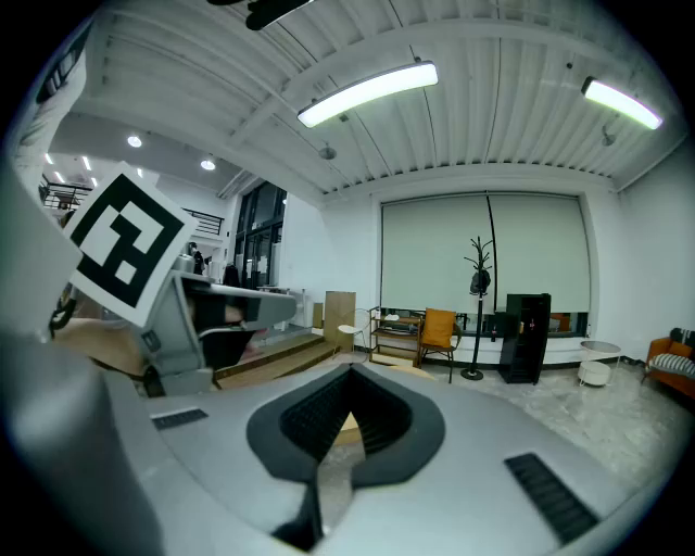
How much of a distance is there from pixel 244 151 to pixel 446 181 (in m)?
2.896

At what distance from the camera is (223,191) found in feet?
17.364

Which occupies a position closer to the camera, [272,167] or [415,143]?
[415,143]

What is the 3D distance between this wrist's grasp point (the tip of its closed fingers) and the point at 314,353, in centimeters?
244.0

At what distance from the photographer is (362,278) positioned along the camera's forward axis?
2.715 meters

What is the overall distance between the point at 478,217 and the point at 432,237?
796mm

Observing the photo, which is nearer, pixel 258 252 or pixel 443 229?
pixel 443 229

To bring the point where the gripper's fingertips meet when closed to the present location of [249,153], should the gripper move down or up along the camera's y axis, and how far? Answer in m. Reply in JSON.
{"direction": "up", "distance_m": 1.741}

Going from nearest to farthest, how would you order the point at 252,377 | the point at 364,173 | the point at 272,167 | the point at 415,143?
the point at 252,377, the point at 415,143, the point at 272,167, the point at 364,173

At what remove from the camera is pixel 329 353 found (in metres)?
2.397

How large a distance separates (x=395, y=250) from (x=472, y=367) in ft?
6.822

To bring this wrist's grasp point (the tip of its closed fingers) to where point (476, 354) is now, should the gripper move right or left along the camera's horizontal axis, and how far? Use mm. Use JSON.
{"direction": "right", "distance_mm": 1600}

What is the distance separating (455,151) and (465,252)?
1.490 metres

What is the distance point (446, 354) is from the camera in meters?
2.030

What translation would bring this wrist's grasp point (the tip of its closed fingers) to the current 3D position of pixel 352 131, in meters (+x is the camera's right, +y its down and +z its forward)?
(0.037, -1.899, 1.509)

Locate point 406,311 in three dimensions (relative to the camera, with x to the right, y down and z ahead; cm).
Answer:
(92.1, 49.6, 255.6)

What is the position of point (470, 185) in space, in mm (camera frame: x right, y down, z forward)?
(1863, -1476, 1974)

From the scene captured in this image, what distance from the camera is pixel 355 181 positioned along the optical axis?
107.64 inches

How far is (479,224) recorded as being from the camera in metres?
2.037

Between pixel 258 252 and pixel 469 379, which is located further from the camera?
pixel 258 252

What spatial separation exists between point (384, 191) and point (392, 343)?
2.518 meters

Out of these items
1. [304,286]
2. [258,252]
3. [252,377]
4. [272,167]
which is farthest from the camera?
[258,252]

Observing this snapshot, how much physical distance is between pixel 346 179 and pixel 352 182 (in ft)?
0.497

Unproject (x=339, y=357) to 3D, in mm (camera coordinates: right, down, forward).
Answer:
(-164, 1191, 2383)

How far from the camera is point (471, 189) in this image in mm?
2057

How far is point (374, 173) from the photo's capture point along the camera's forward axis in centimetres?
245.3

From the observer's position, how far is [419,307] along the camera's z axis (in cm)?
241.1
